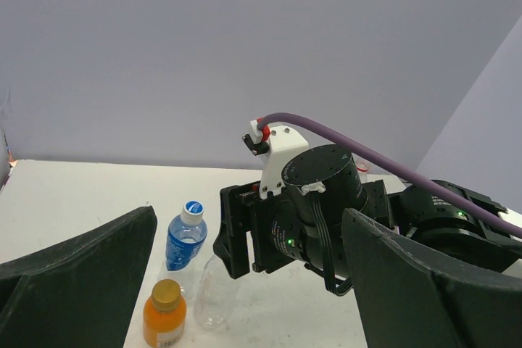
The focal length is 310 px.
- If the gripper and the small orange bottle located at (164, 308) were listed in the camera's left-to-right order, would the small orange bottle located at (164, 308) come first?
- Yes
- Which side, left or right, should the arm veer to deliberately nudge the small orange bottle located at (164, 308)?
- Left
